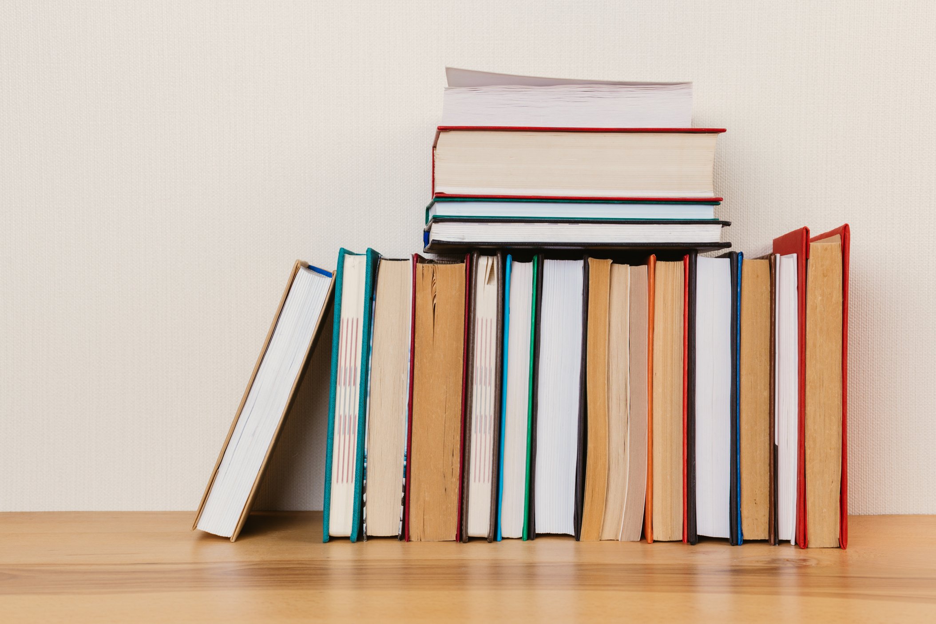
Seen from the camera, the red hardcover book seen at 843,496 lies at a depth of 62.8 centimetres.
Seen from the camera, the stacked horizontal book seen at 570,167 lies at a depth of 66.4 centimetres.
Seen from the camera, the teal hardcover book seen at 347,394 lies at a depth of 64.5 centimetres.
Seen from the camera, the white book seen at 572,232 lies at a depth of 65.4 centimetres.
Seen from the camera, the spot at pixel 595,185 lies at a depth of 66.3 centimetres.
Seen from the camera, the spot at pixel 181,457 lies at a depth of 74.7 centimetres.
